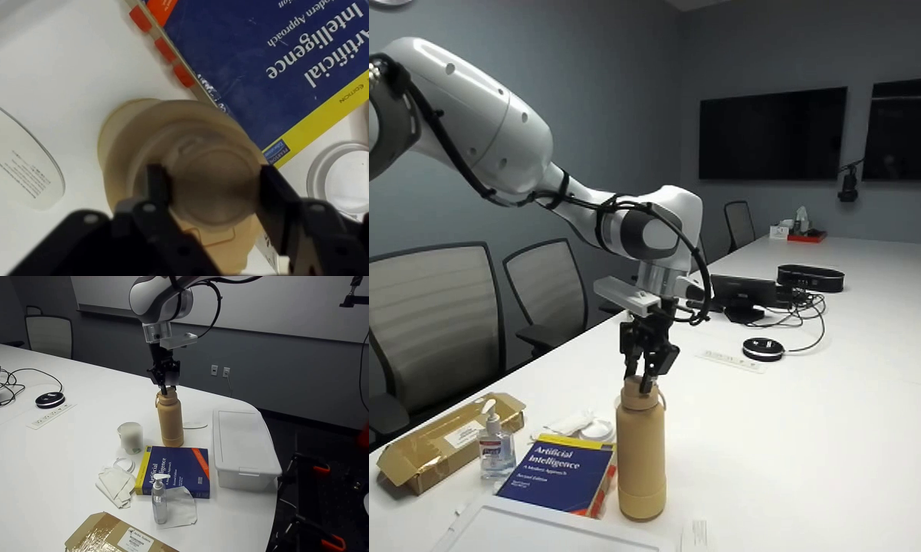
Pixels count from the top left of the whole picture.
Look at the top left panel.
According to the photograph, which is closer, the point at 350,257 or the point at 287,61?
the point at 350,257

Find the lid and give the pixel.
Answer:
(217, 206)

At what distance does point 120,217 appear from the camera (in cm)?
12.5

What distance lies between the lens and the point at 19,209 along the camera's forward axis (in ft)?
1.301

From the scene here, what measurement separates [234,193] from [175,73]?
249 millimetres

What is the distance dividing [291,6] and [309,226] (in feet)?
1.049

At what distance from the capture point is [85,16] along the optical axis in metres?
0.395

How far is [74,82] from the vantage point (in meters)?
0.398

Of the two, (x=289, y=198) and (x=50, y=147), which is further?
(x=50, y=147)

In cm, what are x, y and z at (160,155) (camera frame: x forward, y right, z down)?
(17.2, -1.1, 0.8)

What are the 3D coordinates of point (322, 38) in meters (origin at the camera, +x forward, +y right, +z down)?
(0.397, 0.131, -0.096)

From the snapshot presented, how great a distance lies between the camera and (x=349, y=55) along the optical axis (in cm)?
40.3

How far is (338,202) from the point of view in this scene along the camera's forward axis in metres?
0.442

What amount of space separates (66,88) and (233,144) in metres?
0.278

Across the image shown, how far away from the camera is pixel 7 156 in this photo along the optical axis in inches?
15.29

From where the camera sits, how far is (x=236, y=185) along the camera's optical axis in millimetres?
165

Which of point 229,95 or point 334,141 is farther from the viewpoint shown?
point 334,141

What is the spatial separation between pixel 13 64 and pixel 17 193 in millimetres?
136
